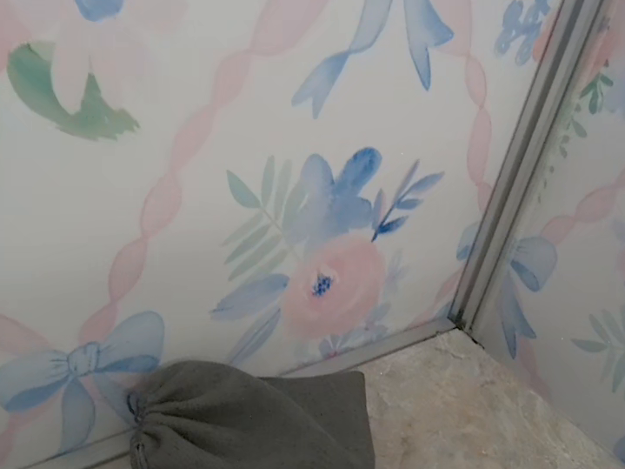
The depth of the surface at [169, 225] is 472 mm.
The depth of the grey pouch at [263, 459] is 408 mm.
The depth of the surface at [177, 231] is 478 mm.
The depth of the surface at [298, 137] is 516 mm.
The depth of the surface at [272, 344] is 606 mm.
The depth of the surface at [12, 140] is 377 mm.
